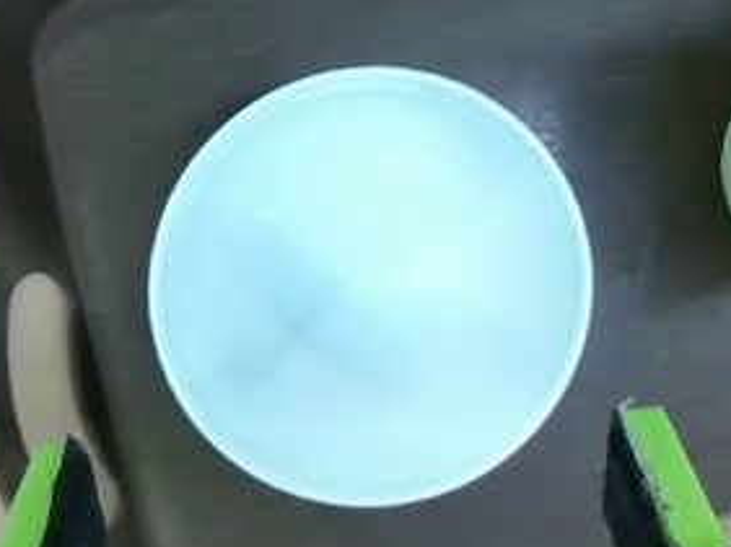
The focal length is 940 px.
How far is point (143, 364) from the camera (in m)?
0.278
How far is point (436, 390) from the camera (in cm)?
25.9
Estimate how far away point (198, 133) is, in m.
0.278
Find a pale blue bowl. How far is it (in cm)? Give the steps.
Pixel: (369, 276)
Endpoints: (370, 68), (370, 506)
Size in pixels = 506 - 68 = 438 px
Real size ≈ 12.2 cm
Depth = focal length * real size / size in pixels = 940 * 12.2 / 438 = 26.2 cm
